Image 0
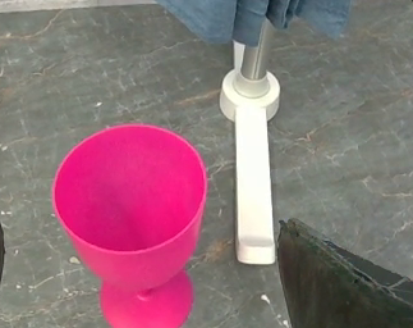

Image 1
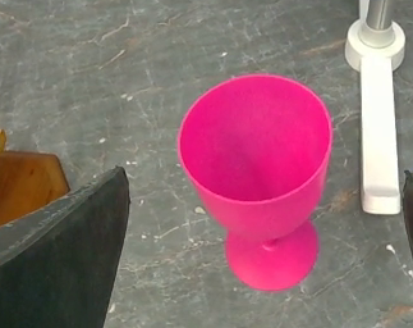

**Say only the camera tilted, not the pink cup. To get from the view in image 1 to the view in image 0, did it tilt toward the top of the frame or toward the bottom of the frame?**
Toward the top of the frame

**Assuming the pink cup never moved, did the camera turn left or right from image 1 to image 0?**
Right

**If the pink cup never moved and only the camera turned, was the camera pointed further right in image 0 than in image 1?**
Yes

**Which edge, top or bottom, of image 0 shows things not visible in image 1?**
Top

